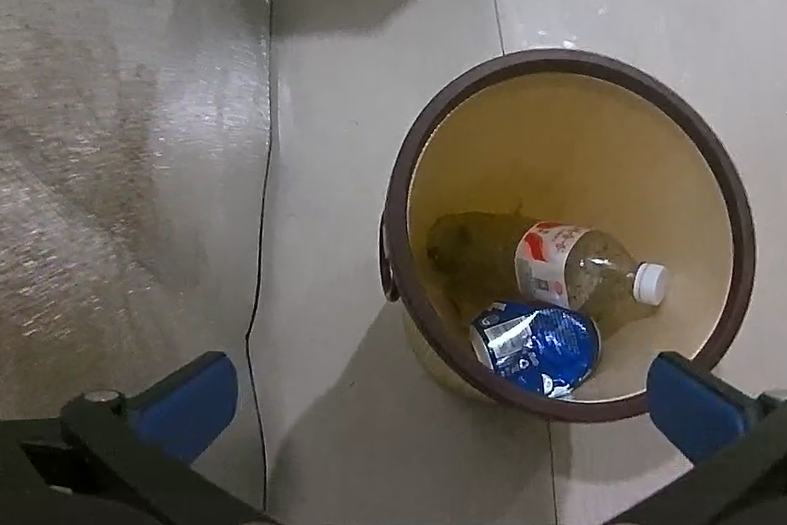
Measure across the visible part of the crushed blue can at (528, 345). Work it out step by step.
Physical size ≈ 10.8 cm
Edge pixels: (470, 329), (596, 364)
Apparent size = √((596 - 470)² + (364 - 329)²) = 131 px
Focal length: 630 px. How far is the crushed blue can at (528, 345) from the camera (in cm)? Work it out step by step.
Depth = focal length · physical size / apparent size = 630 · 10.8 / 131 = 51.9 cm
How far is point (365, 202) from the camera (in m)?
0.63
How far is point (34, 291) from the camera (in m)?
0.16
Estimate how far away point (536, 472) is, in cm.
56.3
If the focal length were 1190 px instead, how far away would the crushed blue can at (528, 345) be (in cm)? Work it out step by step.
Depth = focal length · physical size / apparent size = 1190 · 10.8 / 131 = 98.1 cm
